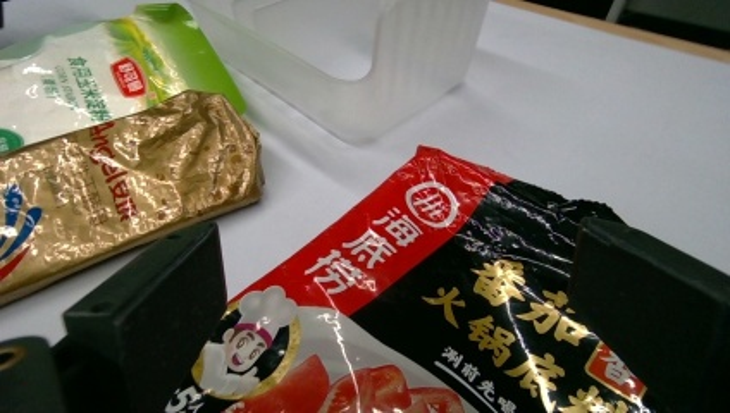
I'd like to know which is nearer the camera: the point at (569, 190) or the red-and-black packet located at (414, 327). Answer: red-and-black packet located at (414, 327)
Which one's nearer, the point at (128, 28) or the point at (410, 334)? Answer: point at (410, 334)
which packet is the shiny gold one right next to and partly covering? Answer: the green and white one
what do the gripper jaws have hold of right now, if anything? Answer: nothing, jaws look open
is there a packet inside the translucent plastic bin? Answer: No, the part of the bin in view looks empty.
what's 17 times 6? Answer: 102
